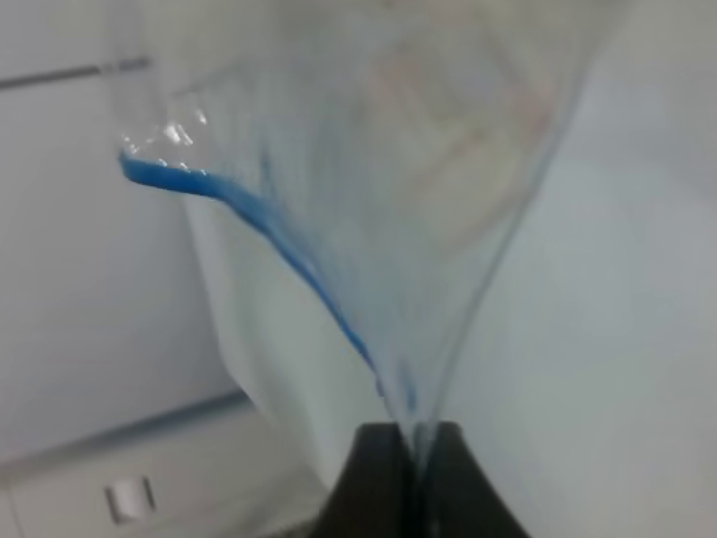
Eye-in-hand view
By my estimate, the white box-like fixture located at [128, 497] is one thousand four hundred fifty-four millimetres from the camera.
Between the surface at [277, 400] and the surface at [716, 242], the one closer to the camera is the surface at [716, 242].
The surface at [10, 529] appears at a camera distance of one thousand four hundred one millimetres.
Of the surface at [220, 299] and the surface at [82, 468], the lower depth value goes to the surface at [220, 299].
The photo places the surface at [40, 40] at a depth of seven hundred fifty-eight millimetres.
